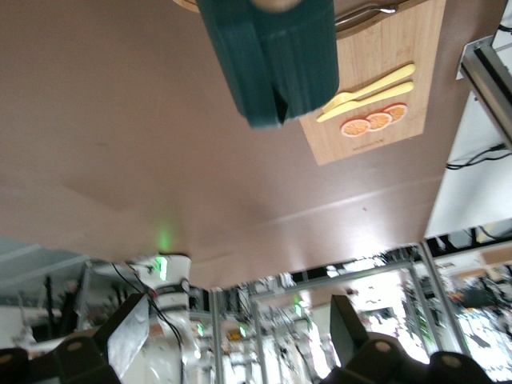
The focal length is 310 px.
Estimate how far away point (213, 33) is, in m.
0.158
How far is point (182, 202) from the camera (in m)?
0.838
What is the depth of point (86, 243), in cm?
98.4
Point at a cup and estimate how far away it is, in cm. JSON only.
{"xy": [272, 56], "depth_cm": 16.2}
